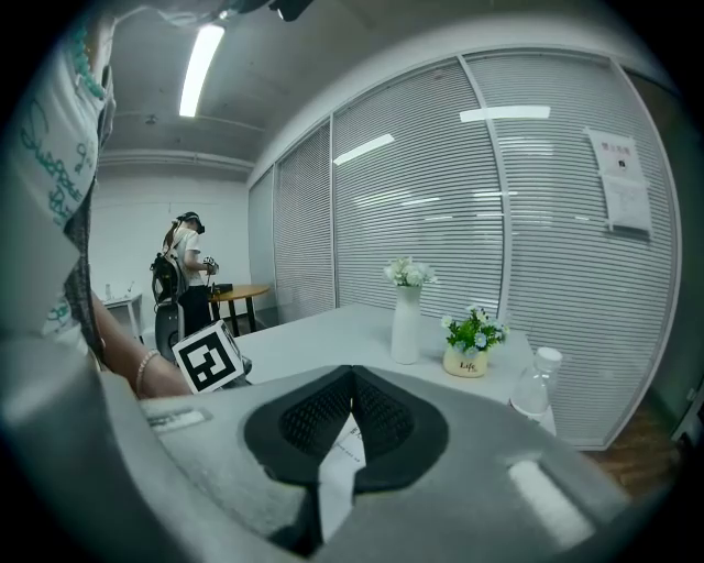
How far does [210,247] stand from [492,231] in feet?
11.50

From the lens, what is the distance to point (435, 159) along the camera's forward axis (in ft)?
2.43

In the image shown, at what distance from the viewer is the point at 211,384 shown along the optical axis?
136 millimetres

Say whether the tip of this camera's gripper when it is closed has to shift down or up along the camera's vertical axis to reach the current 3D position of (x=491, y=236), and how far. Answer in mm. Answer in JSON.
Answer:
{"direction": "up", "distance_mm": 273}

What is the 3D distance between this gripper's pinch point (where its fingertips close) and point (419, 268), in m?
0.39

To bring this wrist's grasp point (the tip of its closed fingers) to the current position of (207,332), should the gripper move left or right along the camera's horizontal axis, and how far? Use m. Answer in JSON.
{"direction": "left", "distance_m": 0.163}

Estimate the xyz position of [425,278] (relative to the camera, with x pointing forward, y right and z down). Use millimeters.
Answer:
(417, 191, -11)

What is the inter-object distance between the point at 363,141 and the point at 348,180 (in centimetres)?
32.5

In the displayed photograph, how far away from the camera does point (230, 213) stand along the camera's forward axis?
2451 millimetres

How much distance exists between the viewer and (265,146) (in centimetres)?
202.1

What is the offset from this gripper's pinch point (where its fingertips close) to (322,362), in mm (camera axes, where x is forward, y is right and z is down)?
(379, -86, 196)

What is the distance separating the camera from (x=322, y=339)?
645 millimetres

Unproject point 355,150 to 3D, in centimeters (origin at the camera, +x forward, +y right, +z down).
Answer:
(105.3, 2.3, -100.0)

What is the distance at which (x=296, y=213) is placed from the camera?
1.61m

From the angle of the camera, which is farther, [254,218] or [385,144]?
[254,218]

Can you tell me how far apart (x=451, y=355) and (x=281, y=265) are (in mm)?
1953

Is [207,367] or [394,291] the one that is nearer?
[207,367]

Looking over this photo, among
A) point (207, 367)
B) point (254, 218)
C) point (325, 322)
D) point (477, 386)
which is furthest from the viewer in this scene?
point (254, 218)

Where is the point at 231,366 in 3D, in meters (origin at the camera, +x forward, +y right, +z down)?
(0.157, -0.142, 0.098)

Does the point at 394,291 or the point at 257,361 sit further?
the point at 394,291

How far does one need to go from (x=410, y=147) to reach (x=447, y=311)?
98.6 cm

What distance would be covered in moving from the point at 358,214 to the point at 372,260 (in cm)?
34.3

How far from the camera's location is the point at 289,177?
164.5 centimetres

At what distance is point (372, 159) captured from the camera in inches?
38.74

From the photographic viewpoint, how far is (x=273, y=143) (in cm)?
185.5

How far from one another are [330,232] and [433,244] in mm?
801

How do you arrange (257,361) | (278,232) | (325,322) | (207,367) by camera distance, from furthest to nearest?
(278,232) > (325,322) > (257,361) > (207,367)
